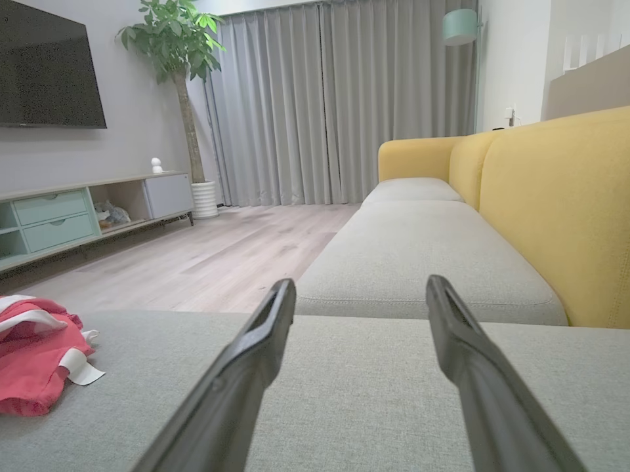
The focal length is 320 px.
**Can you tell how far point column 596, row 152 is from the camera?
1. 199.5 cm
2. 102.5 cm
3. 52.6 cm**
3. 52.6 cm

**farther from camera: point column 592, row 99 than point column 21, row 405?
1. No
2. Yes**
2. Yes

**From where the camera stands, is point column 129, row 103 or point column 324, row 264 closer?
1. point column 324, row 264
2. point column 129, row 103**
1. point column 324, row 264

